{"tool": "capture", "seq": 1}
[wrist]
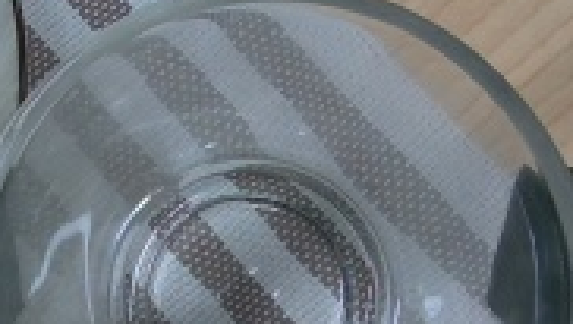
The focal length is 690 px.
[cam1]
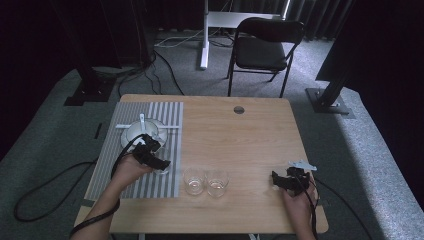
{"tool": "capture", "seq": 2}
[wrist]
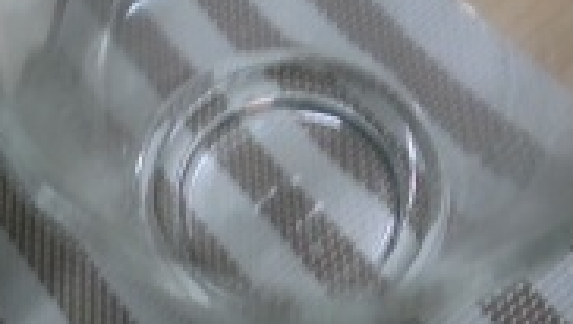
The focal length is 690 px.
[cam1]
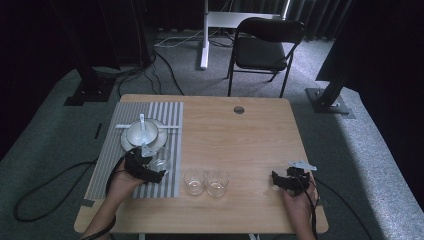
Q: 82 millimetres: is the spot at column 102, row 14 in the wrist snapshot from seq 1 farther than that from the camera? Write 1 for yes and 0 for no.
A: 1
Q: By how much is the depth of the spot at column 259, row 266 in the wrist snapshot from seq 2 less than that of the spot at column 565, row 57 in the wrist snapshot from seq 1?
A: 36 millimetres
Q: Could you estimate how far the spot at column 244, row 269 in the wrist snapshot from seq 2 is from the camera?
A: 145 millimetres
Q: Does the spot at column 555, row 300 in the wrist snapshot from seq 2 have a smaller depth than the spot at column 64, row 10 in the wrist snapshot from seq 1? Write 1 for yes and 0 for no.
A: 1
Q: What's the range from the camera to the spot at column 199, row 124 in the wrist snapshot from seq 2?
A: 156 millimetres
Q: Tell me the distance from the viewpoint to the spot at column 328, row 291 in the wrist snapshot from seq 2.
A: 144 millimetres
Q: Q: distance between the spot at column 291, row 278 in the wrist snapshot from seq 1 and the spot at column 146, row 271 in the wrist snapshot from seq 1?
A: 34 millimetres
